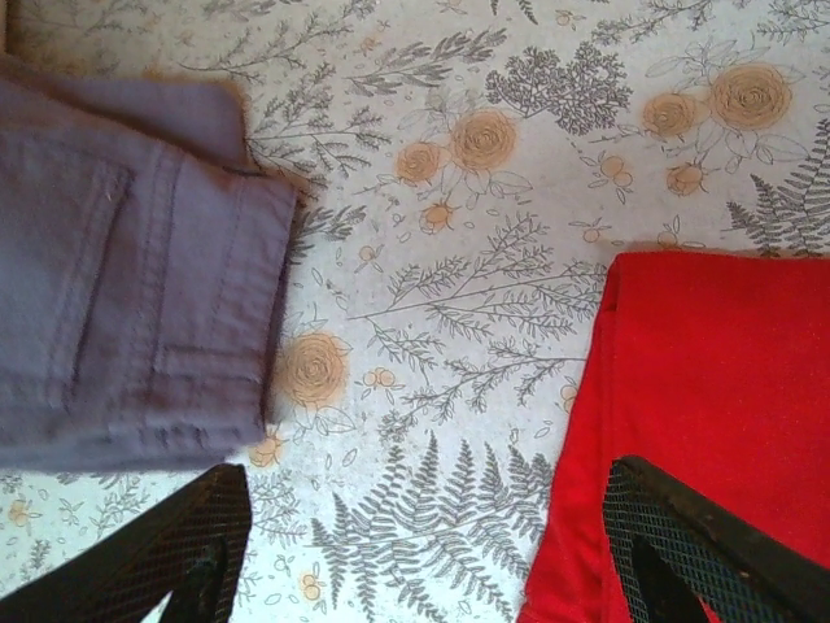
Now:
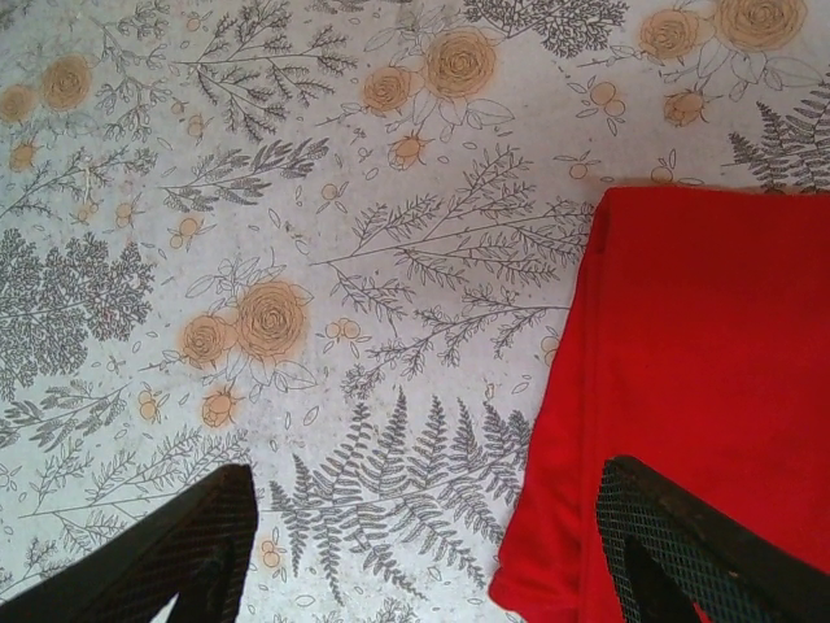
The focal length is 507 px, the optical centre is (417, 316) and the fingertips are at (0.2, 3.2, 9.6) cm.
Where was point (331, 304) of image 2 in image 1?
[369, 355]
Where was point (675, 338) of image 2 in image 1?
[683, 387]
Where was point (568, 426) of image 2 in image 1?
[587, 468]
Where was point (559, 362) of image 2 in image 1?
[578, 409]
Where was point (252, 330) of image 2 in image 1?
[296, 378]
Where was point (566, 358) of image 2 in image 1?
[583, 405]
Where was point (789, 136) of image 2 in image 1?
[781, 205]
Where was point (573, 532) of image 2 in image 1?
[594, 569]
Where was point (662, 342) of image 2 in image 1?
[671, 391]
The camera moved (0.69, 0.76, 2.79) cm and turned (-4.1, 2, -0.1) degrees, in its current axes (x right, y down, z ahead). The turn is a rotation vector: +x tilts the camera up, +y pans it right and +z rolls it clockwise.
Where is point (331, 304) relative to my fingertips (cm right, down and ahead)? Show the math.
Same point in image 1: (369, 355)
Lens distortion: small
Corrected for the turn = (369, 355) rotated by (4.1, -2, 0.1) degrees = (351, 319)
Shift in x = 351 − 331 = 20 px
Pixels from centre = 351 − 417 = -66 px
Depth = (focal length × move right − pixels from centre × move ahead) ÷ shift = (507 × 0.69 − (-66) × 2.79) ÷ 20 = (349.83 − (-184.14)) ÷ 20 = 533.97 ÷ 20 = 26.7 cm
Right of the camera = (x − centre x) × depth ÷ focal length = (331 − 417) × 26.7 ÷ 507 = -4.5 cm
Down from the camera = (y − centre y) × depth ÷ focal length = (304 − 316) × 26.7 ÷ 507 = -0.6 cm
Offset = (right, down, depth) − fingertips = (-4.5, -0.6, 26.7) − (0.2, 3.2, 9.6) = (-4.7, -3.8, 17.1) cm
Would the fingertips close on that exact spot? no
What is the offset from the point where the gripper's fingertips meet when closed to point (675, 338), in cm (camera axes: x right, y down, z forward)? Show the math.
Same point in image 1: (683, 387)
Lens distortion: small, but the parallax is too slight for a reliable depth
Estimated depth ≈ 21.4 cm
Right of the camera = (x − centre x) × depth ÷ focal length = (675 − 417) × 21.4 ÷ 507 = 10.9 cm
Down from the camera = (y − centre y) × depth ÷ focal length = (338 − 316) × 21.4 ÷ 507 = 0.9 cm
Offset = (right, down, depth) − fingertips = (10.9, 0.9, 21.4) − (0.2, 3.2, 9.6) = (10.7, -2.3, 11.8) cm
Would the fingertips close on that exact spot? no
